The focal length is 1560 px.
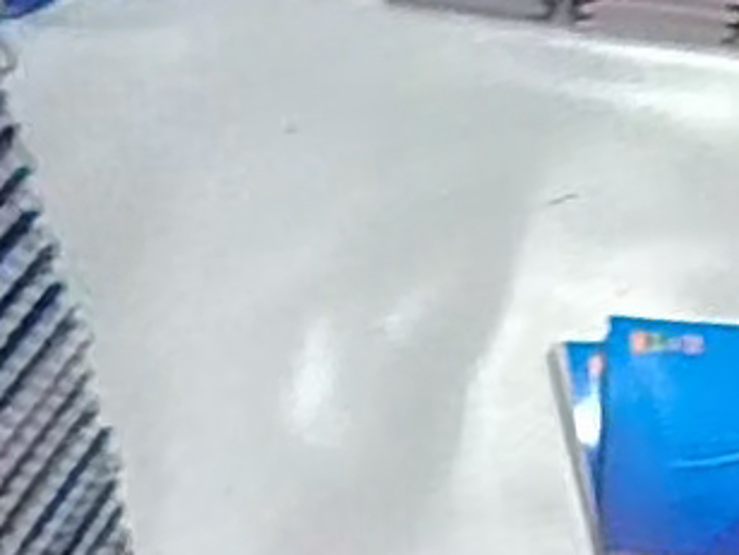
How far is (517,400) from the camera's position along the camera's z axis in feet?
2.076

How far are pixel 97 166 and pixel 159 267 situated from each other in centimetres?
6.0

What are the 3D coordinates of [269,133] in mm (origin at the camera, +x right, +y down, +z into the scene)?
(-46, -69, 760)

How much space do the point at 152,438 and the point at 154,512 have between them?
0.134 feet

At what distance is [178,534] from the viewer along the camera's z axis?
57.5cm

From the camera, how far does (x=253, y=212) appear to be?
72.7 cm

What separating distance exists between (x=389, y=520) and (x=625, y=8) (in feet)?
1.161

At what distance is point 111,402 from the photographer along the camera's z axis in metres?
0.623

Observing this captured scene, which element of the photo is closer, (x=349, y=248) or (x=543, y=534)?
(x=543, y=534)

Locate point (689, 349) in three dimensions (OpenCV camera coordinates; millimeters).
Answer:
(129, 29, 622)

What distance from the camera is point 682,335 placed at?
625mm

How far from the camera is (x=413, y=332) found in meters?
0.675

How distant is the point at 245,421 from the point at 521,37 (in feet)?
0.990

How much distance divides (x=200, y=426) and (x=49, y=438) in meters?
0.193

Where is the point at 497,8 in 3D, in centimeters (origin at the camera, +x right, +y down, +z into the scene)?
(6.9, -14.4, 83.7)

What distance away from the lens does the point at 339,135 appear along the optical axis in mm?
768

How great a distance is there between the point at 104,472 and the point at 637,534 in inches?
8.22

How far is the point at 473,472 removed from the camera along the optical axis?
60.6 cm

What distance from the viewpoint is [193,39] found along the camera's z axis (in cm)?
81.1
